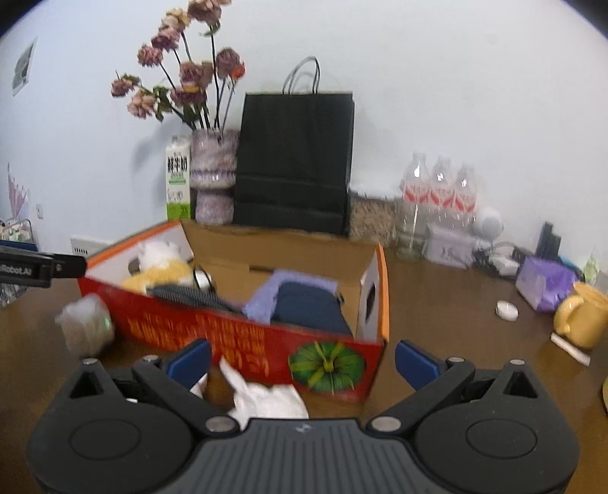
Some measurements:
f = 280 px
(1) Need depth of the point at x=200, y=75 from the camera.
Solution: around 45.2 centimetres
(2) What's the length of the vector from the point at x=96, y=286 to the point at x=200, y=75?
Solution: around 47.8 centimetres
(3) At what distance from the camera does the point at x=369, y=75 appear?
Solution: around 55.0 centimetres
